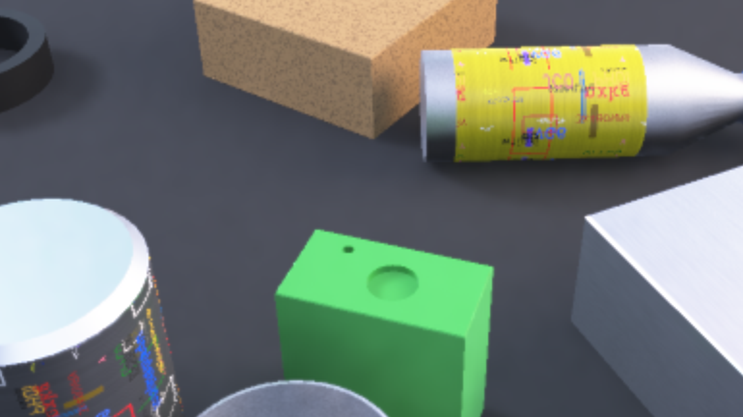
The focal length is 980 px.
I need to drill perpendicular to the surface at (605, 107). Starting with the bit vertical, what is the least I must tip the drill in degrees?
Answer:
63°.
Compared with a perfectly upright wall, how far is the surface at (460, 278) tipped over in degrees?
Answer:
90°.
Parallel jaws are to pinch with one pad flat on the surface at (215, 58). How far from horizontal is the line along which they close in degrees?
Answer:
0°.
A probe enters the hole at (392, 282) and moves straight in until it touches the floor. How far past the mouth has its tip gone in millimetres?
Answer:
3 mm.
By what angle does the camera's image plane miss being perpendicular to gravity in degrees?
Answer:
52°.
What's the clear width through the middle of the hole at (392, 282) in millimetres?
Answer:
18 mm.
